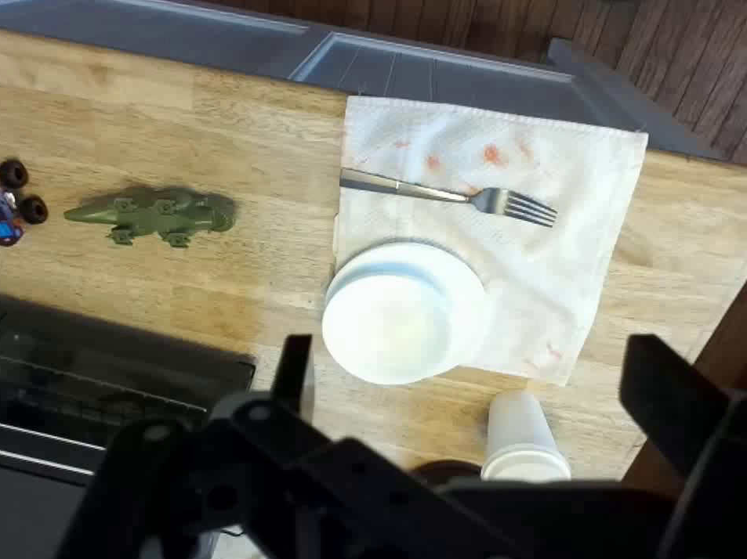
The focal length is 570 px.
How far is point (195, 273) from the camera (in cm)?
63.9
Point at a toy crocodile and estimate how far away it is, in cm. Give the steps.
Pixel: (172, 212)
Opposite edges: (65, 213), (233, 219)
Span in the image = sqrt((233 - 65)**2 + (219 - 213)**2) = 168 px
True span ~ 16.9 cm
Distance from the camera = focal length * true span / span in the image = 570 * 16.9 / 168 = 57.3 cm
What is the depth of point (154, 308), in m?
0.676
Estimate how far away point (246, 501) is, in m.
0.116
